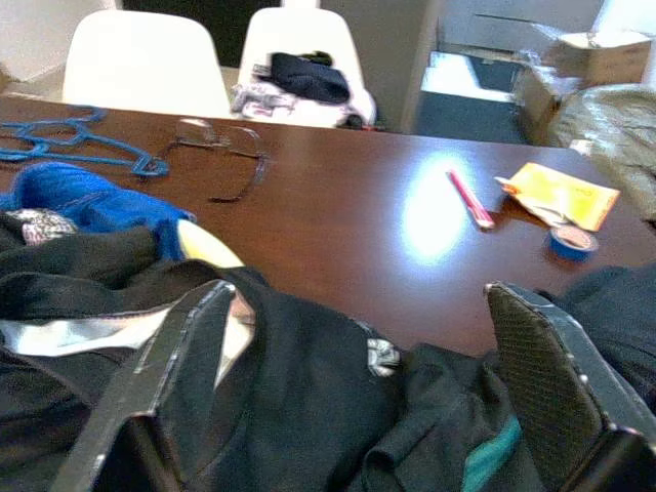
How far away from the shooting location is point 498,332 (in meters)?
0.11

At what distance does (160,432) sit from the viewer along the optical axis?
0.224 ft

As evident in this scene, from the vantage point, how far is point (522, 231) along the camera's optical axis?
18.96 inches

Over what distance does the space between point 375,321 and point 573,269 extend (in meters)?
0.23

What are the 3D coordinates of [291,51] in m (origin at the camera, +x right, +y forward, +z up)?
(-0.107, 1.080, 0.501)

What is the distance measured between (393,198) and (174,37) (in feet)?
1.96

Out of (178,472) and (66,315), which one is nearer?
(178,472)

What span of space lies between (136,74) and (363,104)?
1.645 ft

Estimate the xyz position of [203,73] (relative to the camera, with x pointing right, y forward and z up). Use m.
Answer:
(-0.252, 0.811, 0.335)

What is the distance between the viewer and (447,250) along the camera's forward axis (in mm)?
446

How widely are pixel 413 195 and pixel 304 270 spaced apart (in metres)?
0.19

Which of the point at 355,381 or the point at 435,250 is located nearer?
the point at 355,381

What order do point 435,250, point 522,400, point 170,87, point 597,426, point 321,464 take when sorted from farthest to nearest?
point 170,87 → point 435,250 → point 321,464 → point 522,400 → point 597,426

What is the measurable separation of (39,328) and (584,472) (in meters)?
0.23

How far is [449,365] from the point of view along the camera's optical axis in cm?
29.0

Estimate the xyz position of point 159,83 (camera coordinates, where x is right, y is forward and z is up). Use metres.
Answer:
(-0.338, 0.810, 0.315)

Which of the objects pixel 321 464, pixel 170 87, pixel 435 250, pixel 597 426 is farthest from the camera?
pixel 170 87

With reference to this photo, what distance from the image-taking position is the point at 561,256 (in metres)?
0.45

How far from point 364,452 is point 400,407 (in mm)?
49

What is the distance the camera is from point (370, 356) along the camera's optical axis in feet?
0.92

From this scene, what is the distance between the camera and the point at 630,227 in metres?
0.51

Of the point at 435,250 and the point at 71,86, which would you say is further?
the point at 71,86

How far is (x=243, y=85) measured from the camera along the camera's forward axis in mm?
1030
